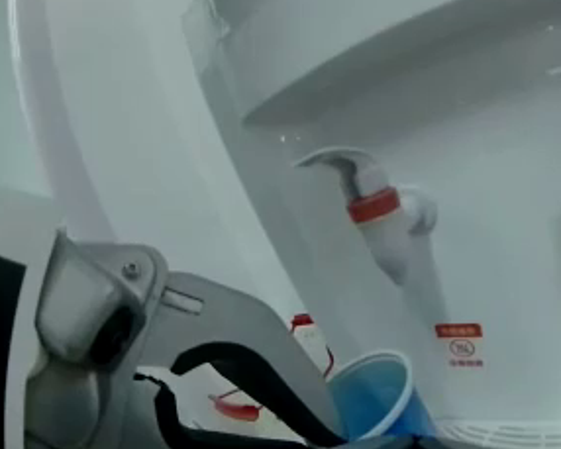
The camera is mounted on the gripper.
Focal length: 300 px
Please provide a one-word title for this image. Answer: Dispenser
What is the distance between the camera and the red tap seen at (x=383, y=216) (m)? Round it. Answer in a sentence. Answer: Measured from the camera, the red tap seen at (x=383, y=216) is 0.13 meters away.
The spot at (x=499, y=32) is less than 0.04 meters from camera, true? Answer: no
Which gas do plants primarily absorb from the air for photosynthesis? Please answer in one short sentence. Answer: Plants primarily absorb carbon dioxide for photosynthesis.
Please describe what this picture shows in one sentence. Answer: A grey robotic gripper is positioned beside a blue cup in front of a white water dispenser that has a tap with a red band.
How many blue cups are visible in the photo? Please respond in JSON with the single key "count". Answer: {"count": 1}
